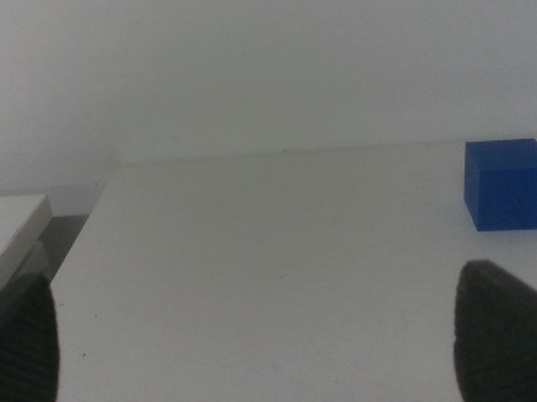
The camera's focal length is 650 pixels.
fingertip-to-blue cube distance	39 centimetres
